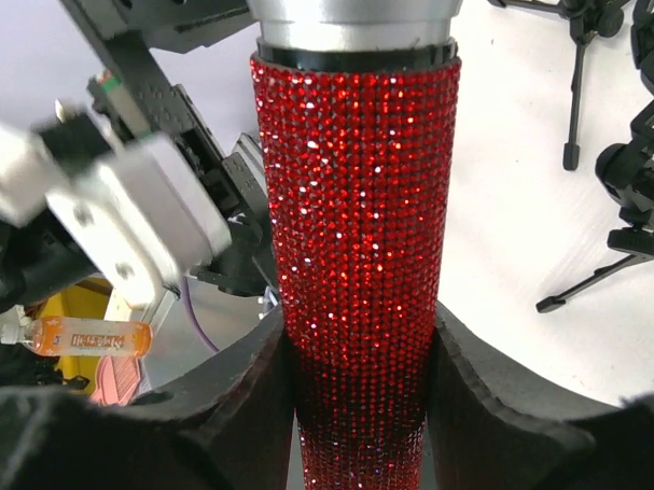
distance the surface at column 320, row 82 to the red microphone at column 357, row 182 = 0.7 in
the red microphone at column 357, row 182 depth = 3.3 in
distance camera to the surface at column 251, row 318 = 26.2 in
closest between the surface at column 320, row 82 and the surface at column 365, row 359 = The surface at column 320, row 82
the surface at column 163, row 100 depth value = 8.1 in
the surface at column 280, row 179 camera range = 3.6 in
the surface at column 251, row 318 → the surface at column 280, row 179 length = 23.4 in
